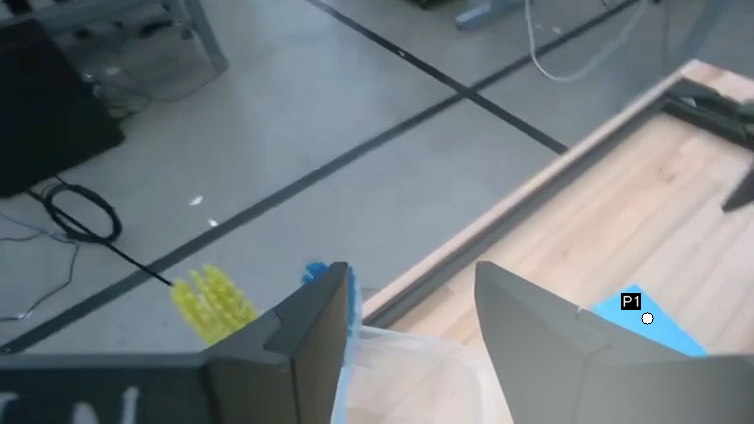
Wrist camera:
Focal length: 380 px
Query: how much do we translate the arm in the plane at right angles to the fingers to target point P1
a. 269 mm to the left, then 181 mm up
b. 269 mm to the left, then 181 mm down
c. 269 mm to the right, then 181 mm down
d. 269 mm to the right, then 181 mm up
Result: c.
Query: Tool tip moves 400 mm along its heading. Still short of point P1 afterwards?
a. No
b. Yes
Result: a.
